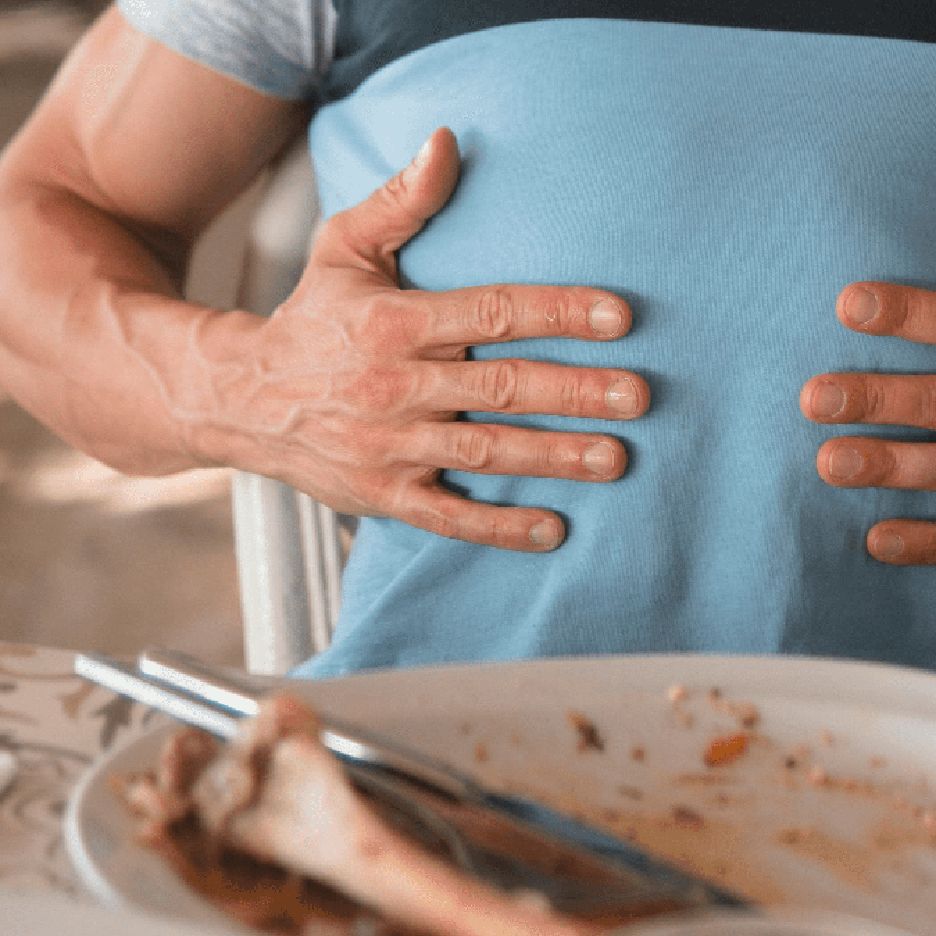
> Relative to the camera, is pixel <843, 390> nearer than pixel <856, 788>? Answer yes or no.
No
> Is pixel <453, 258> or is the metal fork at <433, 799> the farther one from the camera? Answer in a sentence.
The more distant is pixel <453, 258>.
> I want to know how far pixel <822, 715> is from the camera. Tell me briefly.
559 millimetres from the camera.
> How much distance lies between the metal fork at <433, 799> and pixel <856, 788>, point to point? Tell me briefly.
Best guess: 126 millimetres.
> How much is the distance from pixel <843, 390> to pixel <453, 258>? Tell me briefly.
Around 167 millimetres, point to point.
